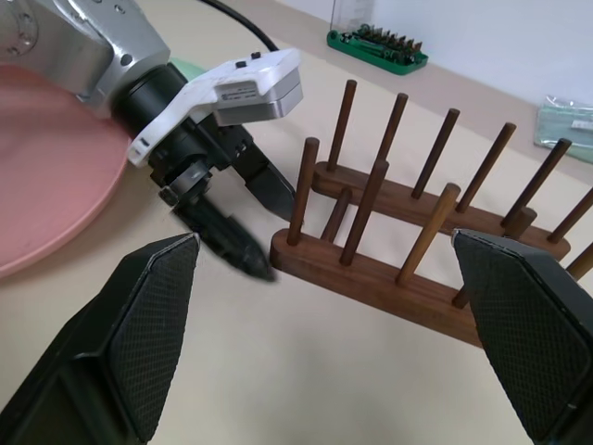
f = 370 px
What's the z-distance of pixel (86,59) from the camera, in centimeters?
19.5
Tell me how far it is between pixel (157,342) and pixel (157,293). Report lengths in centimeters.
1.0
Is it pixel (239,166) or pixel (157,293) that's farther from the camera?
pixel (239,166)
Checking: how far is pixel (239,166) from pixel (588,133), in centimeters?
46.1
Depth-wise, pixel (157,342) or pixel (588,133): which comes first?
pixel (157,342)
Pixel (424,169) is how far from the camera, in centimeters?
30.3
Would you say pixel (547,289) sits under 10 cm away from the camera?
Yes
